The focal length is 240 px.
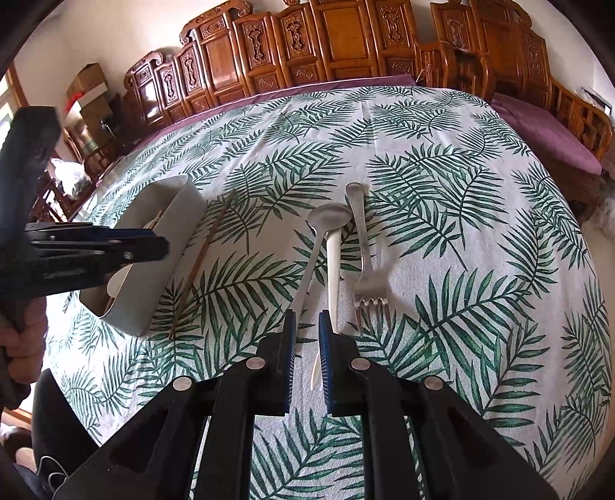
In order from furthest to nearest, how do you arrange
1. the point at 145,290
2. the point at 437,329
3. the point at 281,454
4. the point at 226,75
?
the point at 226,75, the point at 145,290, the point at 437,329, the point at 281,454

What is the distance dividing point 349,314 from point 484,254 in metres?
0.137

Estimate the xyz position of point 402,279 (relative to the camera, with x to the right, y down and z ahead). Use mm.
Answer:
(77, 15, 180)

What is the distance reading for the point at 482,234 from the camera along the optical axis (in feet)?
0.594

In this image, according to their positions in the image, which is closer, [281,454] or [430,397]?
[430,397]

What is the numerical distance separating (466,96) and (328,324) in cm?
62.7

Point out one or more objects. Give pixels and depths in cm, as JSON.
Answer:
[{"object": "white plastic fork", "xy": [333, 269], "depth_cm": 19.2}, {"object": "tray", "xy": [165, 269], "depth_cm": 23.5}, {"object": "metal spoon", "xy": [327, 223], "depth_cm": 22.9}, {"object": "metal fork", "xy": [365, 262], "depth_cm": 19.7}, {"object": "chopstick", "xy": [199, 257], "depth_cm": 24.8}]

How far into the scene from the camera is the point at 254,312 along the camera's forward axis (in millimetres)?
194

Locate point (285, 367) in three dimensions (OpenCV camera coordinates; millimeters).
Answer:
(-7, 39, 80)

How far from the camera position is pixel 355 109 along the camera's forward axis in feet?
1.265

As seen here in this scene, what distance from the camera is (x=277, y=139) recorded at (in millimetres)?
367

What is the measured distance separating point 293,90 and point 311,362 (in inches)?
45.12

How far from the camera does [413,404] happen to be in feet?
0.208

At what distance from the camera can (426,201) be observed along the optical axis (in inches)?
8.63

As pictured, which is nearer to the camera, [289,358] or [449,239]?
[289,358]

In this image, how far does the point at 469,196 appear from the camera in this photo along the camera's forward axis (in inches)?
8.21

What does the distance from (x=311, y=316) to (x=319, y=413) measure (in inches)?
2.96

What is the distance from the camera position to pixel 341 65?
857 mm
